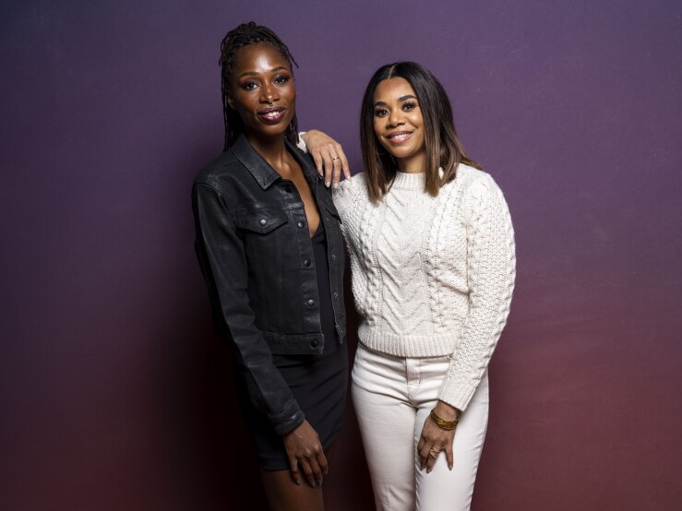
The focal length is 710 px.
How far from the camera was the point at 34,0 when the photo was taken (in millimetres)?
2419

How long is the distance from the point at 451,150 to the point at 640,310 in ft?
3.82

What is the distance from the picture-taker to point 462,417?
200 centimetres

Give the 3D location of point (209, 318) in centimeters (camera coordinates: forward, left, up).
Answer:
(260, 48, -23)

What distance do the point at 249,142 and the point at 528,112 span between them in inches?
45.3

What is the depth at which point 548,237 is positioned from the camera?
2.61 m

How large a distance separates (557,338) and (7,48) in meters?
2.22

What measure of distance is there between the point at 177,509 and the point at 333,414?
3.35 feet

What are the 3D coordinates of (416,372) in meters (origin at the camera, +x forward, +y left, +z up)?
(1.99, -0.21, -0.33)

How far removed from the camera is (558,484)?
9.08 feet

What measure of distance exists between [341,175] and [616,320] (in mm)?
1195

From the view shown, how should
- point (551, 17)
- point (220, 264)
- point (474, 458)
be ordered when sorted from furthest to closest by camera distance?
point (551, 17) > point (474, 458) > point (220, 264)

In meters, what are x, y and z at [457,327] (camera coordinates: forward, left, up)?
(1.97, -0.32, -0.20)

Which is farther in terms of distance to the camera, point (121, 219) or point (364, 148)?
point (121, 219)

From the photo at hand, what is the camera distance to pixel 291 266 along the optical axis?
1.82 metres

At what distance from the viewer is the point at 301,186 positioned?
1976 mm

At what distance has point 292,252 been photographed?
1.81m

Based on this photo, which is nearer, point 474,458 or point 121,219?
point 474,458

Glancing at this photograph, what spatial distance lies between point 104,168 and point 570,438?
2.01m

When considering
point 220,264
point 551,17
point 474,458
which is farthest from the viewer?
point 551,17

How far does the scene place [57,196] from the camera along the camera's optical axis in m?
2.50

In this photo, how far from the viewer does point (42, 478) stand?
2.64 meters
